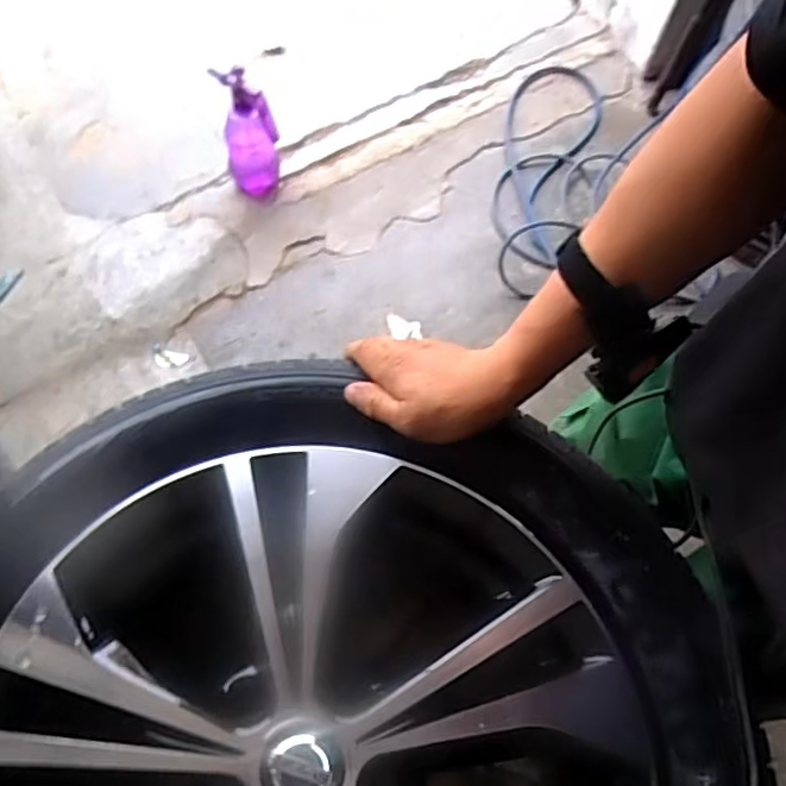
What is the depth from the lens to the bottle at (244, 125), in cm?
156.8
